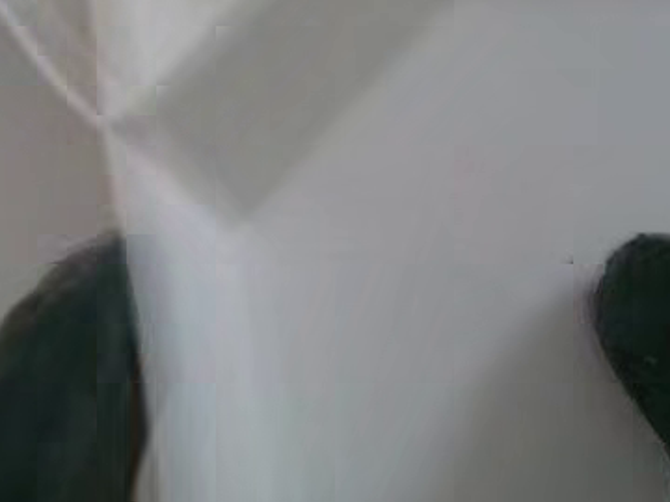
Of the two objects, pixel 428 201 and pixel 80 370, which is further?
pixel 428 201

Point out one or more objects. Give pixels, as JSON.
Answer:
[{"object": "thin white rib", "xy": [177, 348]}]

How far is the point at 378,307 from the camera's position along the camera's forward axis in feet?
0.34

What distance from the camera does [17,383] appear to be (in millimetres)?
65

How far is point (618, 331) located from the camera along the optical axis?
0.297 ft

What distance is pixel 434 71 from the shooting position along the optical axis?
0.362 feet

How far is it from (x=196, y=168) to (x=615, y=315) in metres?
0.06

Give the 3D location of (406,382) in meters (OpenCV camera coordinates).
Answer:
(0.009, 0.017, 0.098)

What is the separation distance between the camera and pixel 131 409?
8.0cm

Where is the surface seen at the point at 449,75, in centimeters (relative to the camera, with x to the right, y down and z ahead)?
(1.7, -2.6, 11.0)

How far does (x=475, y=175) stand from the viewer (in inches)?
4.17

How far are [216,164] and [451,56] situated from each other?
0.04 m

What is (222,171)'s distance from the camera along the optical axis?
106mm

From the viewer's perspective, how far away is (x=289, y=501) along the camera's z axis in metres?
0.10

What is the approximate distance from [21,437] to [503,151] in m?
0.07

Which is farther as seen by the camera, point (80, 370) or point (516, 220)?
point (516, 220)

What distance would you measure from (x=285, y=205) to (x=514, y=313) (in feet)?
0.11
